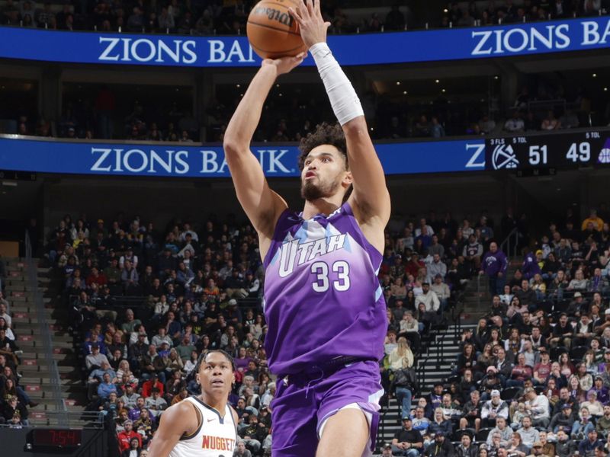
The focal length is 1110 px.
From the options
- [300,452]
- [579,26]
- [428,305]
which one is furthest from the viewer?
[579,26]

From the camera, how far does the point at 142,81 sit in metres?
35.8

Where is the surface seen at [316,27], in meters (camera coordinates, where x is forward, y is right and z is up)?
(6.12, 0.07, 1.11)

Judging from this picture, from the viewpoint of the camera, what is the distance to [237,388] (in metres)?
22.6

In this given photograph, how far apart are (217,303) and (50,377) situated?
4.40m

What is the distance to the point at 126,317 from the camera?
26.2m

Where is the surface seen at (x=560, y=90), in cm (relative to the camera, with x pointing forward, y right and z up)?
(3222, 746, 403)

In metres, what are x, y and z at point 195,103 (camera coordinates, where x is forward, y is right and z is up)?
(35.47, -3.51, 4.00)

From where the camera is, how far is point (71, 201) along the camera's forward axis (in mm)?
35094

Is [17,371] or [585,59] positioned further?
[585,59]

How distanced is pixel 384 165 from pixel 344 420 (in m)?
26.7

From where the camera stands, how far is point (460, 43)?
31844 mm

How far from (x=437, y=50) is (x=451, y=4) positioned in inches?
103

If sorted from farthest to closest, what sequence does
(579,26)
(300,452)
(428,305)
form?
(579,26) → (428,305) → (300,452)

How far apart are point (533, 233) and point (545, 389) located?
600 inches

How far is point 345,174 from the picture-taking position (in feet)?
20.2

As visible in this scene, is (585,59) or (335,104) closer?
(335,104)

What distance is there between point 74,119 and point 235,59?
5.27 m

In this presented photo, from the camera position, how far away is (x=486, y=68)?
33.9 metres

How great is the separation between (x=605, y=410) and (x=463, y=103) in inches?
674

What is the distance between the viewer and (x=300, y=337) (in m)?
5.74

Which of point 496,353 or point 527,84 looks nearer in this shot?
point 496,353

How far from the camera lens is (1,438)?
69.5 ft
